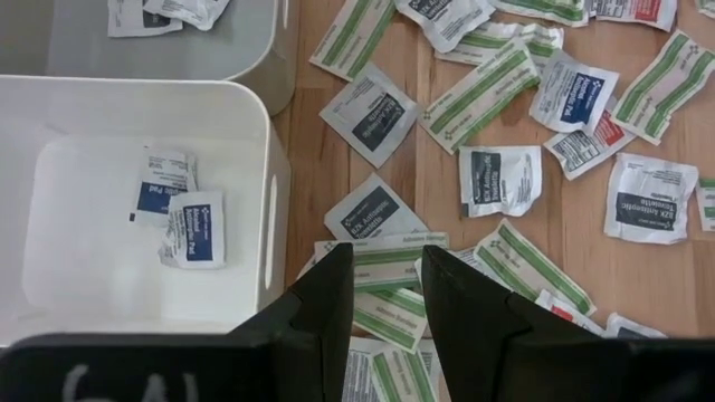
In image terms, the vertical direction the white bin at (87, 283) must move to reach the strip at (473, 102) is up.
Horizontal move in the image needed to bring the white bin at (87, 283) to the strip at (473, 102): right.
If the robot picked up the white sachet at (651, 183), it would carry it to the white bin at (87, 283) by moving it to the left in the frame.
